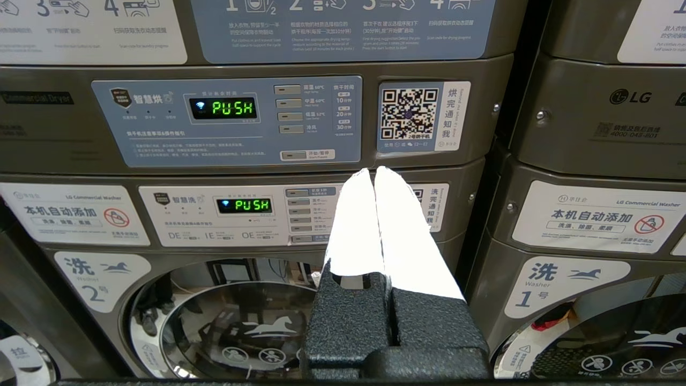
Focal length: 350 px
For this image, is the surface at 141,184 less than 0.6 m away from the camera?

Yep

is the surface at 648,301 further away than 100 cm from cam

Nope

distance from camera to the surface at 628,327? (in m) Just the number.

0.605

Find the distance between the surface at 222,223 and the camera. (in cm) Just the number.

47.1

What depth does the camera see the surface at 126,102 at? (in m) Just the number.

0.369

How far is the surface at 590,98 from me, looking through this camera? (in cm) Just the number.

36.8

